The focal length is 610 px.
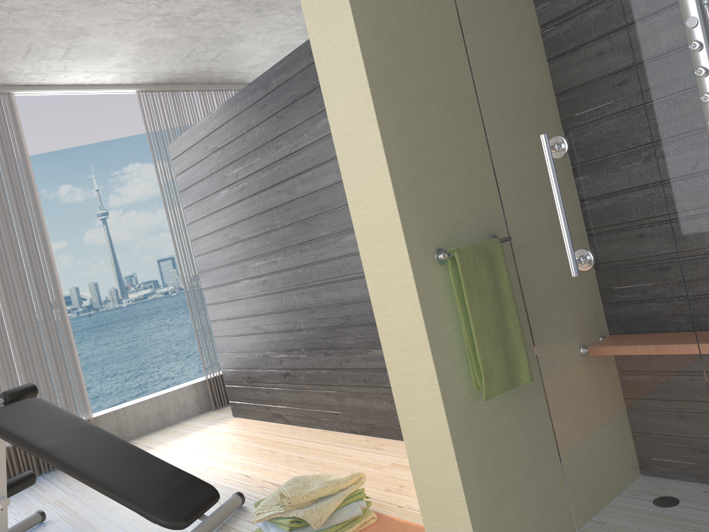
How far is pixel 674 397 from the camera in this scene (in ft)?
3.92

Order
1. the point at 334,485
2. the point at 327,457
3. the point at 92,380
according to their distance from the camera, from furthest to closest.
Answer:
the point at 92,380
the point at 327,457
the point at 334,485

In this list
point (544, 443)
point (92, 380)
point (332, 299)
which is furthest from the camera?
point (92, 380)

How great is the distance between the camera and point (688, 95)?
1.07 metres

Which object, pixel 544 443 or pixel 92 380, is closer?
pixel 544 443

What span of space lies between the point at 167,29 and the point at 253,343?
2205 millimetres

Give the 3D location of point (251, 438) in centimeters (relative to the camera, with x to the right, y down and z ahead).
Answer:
(-66, 112, 396)

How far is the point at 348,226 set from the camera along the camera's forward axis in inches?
126

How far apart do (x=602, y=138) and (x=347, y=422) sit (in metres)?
2.68

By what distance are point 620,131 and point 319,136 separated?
2232 mm

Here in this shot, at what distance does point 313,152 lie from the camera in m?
3.31

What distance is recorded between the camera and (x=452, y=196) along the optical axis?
178cm

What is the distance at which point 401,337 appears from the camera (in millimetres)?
1729

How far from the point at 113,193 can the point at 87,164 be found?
201 cm

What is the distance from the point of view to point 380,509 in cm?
244

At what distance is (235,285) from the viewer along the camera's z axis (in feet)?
14.1

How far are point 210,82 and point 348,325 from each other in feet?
10.0

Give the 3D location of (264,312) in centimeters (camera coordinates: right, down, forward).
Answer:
(-60, 30, 405)

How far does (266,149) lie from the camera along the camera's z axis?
3663 millimetres

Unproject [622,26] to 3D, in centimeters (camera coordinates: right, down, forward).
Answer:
(49, -44, 113)

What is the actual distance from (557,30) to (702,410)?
79 cm

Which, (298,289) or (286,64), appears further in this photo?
(298,289)

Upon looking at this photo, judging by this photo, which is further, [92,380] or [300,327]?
[92,380]
